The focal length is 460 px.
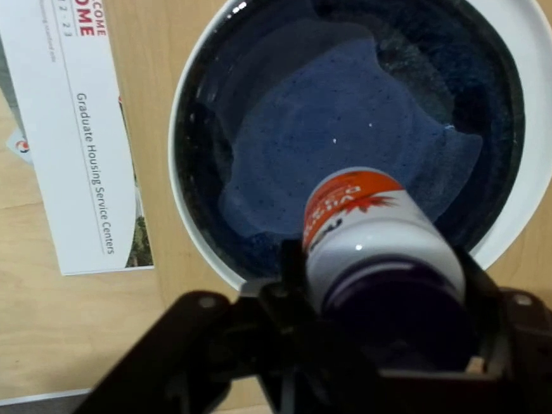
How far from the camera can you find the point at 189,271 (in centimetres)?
34.5

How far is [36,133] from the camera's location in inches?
12.92

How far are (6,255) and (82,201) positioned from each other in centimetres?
7.8

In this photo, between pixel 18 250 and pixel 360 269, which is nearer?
pixel 360 269

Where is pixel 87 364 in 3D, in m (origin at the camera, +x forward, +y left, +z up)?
(0.417, 0.167, -0.140)

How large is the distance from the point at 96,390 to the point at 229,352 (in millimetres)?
35

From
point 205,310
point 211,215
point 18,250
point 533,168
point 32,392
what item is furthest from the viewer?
point 32,392

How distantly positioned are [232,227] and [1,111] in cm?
18.4

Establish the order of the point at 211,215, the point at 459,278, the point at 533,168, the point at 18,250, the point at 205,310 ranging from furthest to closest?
the point at 18,250 → the point at 533,168 → the point at 211,215 → the point at 459,278 → the point at 205,310

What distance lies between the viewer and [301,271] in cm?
14.1

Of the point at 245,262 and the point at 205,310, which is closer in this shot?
the point at 205,310

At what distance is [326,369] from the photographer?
0.087 meters

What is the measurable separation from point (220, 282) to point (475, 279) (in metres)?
0.236

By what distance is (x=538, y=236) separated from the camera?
36.8 cm

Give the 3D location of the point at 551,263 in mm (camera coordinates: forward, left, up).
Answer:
(381, -231, -47)

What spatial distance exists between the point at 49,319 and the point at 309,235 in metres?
0.317

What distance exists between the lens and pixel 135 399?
8.4 cm

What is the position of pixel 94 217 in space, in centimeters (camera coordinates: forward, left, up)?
(35.8, 13.7, -0.8)

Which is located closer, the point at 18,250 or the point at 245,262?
the point at 245,262

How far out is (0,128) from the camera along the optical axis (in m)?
0.330

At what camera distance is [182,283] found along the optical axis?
13.73 inches

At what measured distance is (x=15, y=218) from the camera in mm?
357

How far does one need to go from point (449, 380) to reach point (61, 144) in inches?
12.32
